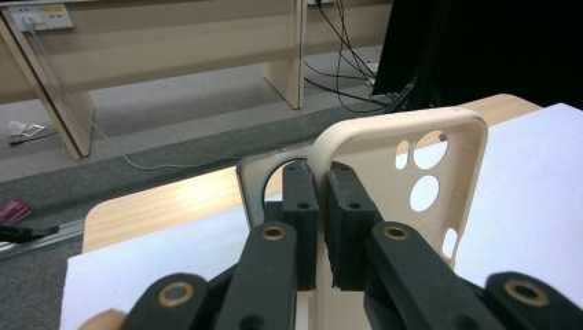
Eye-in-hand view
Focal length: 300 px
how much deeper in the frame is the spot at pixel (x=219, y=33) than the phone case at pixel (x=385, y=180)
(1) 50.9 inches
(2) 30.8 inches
(1) 50.9 inches
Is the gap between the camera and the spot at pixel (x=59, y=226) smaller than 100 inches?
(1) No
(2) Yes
(2) Yes
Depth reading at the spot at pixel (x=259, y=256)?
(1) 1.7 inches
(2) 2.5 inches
(2) 2.5 inches
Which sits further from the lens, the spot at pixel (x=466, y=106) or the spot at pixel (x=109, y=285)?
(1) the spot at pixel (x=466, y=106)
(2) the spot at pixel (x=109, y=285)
(1) the spot at pixel (x=466, y=106)
